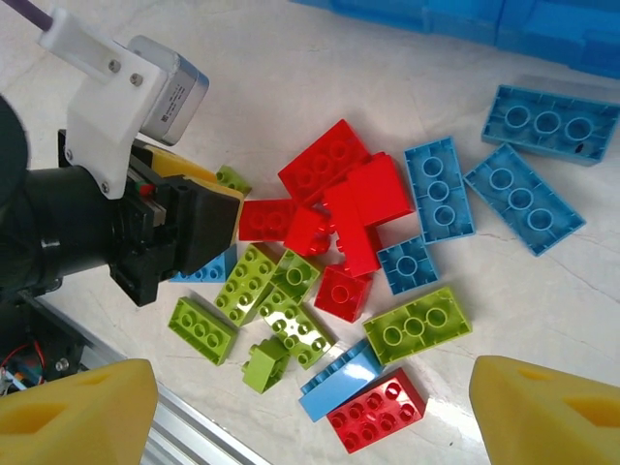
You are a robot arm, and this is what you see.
**do i go right to grab the light blue bricks?
A. Yes B. No**
A.

**Given the gripper's current pointing direction, how far ahead of the fingertips is the light blue bricks?
A. 3.0 inches B. 6.5 inches**
B.

